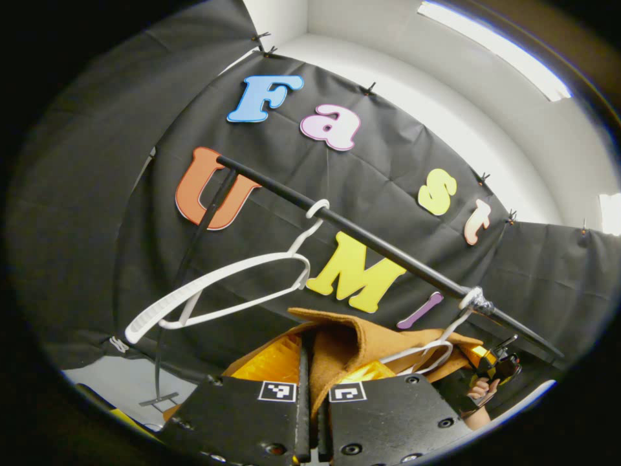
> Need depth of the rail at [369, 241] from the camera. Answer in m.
That's 0.220 m.
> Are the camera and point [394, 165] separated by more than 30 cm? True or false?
true
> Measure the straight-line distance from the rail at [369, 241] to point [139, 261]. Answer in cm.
Just about 87.8 cm.
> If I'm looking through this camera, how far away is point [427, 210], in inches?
Roughly 30.2 in from the viewpoint.
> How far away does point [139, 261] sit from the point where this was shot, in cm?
63.0 cm from the camera.
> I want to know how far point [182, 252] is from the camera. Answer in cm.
It's 64.4 cm away.
